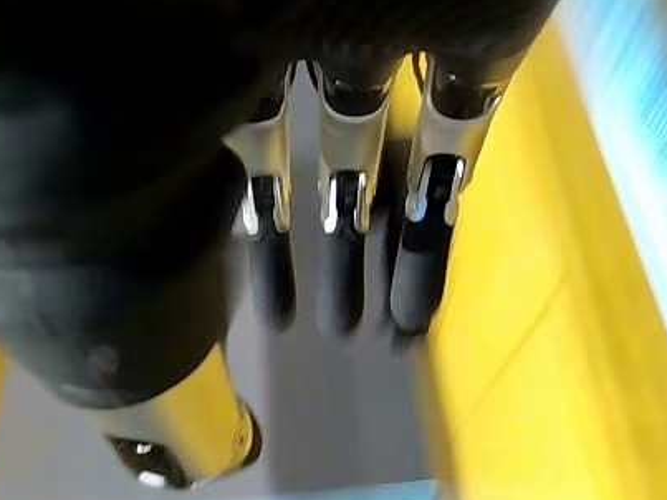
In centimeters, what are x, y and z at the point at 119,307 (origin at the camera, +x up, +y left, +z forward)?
(-0.8, 3.1, 7.0)

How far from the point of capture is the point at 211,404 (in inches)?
4.73

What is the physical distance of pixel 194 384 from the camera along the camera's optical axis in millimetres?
107

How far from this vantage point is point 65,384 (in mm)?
88

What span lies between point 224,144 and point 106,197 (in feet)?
0.053

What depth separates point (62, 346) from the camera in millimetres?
74

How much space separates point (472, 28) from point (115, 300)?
58 mm

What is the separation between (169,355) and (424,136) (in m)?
0.080

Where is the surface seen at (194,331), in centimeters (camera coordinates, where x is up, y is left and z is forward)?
(-1.5, 2.5, 8.7)

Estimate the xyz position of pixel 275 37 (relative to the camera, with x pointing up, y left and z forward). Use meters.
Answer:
(0.021, 0.006, 0.051)

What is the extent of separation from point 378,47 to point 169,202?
3.0cm

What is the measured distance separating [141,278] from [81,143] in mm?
24

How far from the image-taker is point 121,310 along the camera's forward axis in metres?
0.071

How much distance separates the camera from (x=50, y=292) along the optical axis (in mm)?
65

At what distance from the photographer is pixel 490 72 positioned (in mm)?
99

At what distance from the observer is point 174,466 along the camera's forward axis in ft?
0.413

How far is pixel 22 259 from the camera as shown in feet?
0.196

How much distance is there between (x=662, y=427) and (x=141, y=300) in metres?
0.311
